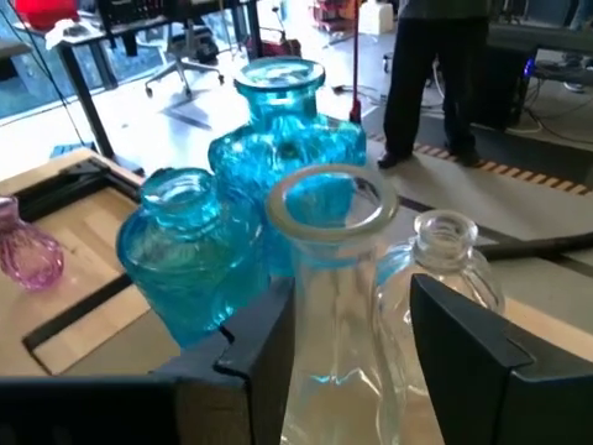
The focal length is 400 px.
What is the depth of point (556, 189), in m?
2.034
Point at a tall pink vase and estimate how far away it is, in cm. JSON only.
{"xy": [30, 249], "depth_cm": 44.8}
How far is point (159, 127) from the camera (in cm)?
294.7
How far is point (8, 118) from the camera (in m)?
3.080
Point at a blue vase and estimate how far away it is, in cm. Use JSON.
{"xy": [189, 239], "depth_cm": 17.1}
